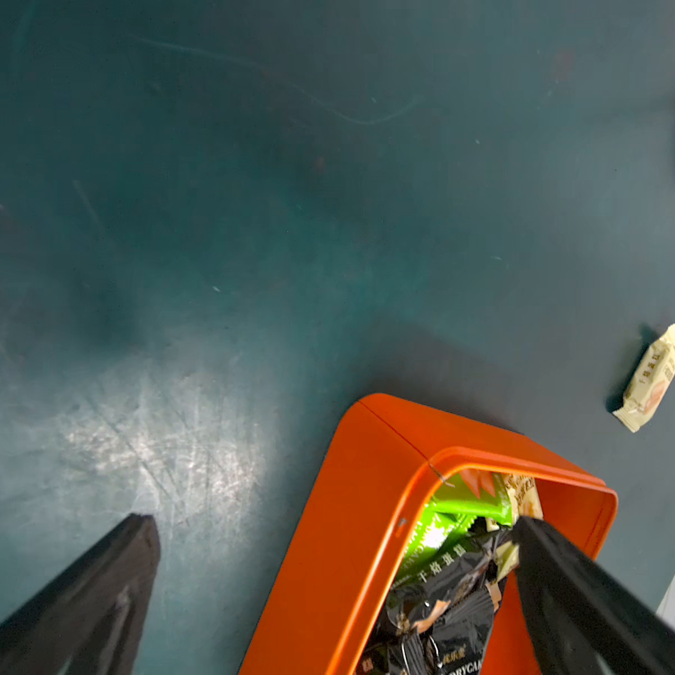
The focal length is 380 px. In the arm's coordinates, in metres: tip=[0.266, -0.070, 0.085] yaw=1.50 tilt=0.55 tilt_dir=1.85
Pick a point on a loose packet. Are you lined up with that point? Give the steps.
Loose packet: pixel (652, 376)
Going straight down, the gripper lands at: (248, 411)
Error right in the picture: about 0.335 m
Error up in the picture: about -0.051 m (measured parallel to the ground, though from here the point appears above the landing spot)
Picture right, in the arm's axes = (cos(yaw), sin(yaw)) = (cos(1.50), sin(1.50)) = (0.071, 0.997)
Picture up, in the arm's axes = (-sin(yaw), cos(yaw)) = (-0.997, 0.071)
Move = error right * picture right + error up * picture up = 0.335 * (0.071, 0.997) + (-0.051) * (-0.997, 0.071) = (0.075, 0.330) m
Goal = tip + move = (0.266, -0.070) + (0.075, 0.330) = (0.341, 0.260) m
Distance to move = sqrt(0.075^2 + 0.330^2) = 0.338 m
Lined up (within 0.02 m)? 0.338 >= 0.02, so no
